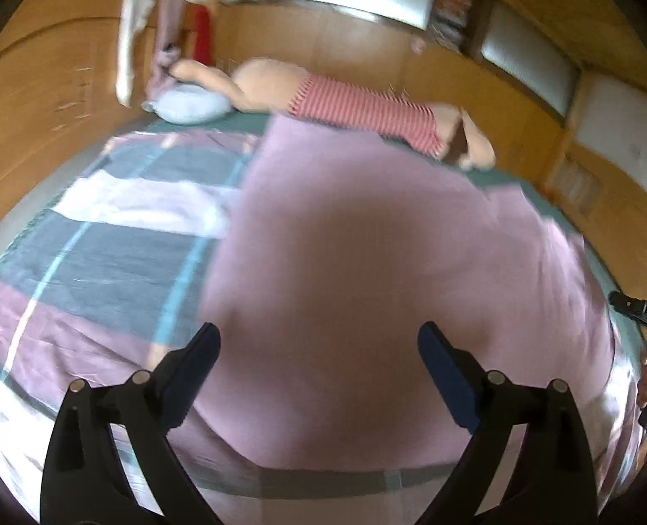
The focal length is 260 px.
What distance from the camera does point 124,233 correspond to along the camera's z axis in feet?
0.881

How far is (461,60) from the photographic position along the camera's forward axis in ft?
2.500

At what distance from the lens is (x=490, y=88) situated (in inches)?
32.61

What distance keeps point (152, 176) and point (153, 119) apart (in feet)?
1.358

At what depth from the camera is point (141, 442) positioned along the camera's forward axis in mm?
37

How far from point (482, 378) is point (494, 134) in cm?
140.8

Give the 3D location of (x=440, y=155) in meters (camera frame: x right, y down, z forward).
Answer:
(0.415, -0.371, 0.787)

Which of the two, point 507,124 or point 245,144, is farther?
point 507,124

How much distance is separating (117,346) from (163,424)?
192mm

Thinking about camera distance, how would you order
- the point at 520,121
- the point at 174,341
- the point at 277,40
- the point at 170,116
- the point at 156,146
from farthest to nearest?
the point at 520,121, the point at 277,40, the point at 170,116, the point at 156,146, the point at 174,341

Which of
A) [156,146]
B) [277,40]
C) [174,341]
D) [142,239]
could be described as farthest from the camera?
[277,40]

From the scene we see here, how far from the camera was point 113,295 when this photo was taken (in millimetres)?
206

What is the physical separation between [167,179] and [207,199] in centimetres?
11.0

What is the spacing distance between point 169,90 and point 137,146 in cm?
27.9

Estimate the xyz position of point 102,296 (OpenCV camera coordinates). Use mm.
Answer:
(-237, 39, 200)

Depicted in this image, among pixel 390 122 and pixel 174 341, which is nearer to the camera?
pixel 174 341

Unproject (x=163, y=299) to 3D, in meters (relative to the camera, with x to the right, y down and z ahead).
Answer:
(-0.161, 0.039, 0.224)

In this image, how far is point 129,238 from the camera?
266 millimetres

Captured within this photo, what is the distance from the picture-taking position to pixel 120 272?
229 millimetres

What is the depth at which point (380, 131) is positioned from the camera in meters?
0.800

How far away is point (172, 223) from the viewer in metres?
0.304

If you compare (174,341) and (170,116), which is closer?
(174,341)

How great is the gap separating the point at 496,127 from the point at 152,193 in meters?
1.426
